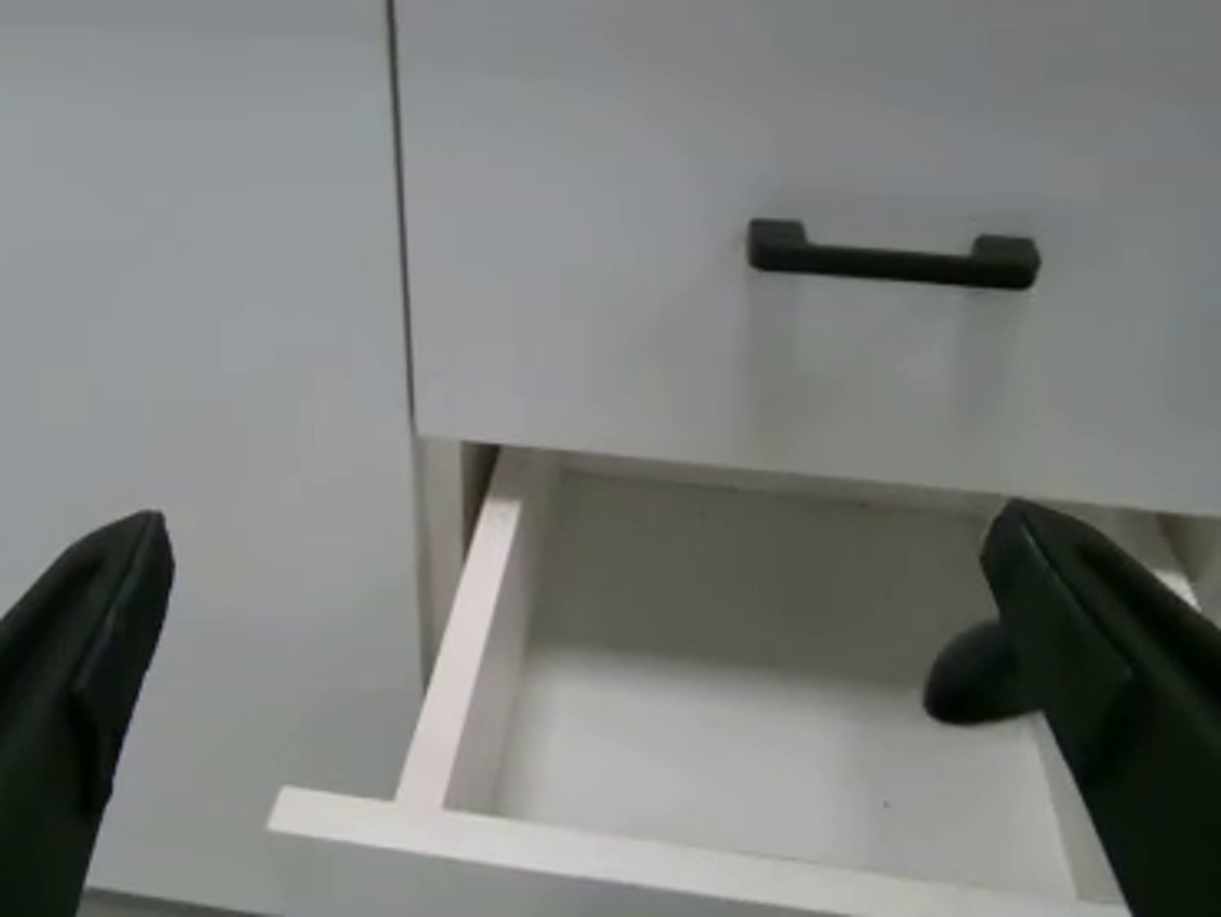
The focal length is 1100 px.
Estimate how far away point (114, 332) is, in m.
0.474
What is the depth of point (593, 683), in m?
0.610
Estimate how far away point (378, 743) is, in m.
0.620
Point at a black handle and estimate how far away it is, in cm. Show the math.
Location: (1000, 263)
Edge pixels: (748, 245), (1038, 265)
Span in pixels = sqrt((1038 - 748)**2 + (265 - 245)**2) = 291 px
True span ~ 10.1 cm
Depth = focal length * true span / span in pixels = 1100 * 10.1 / 291 = 38.2 cm
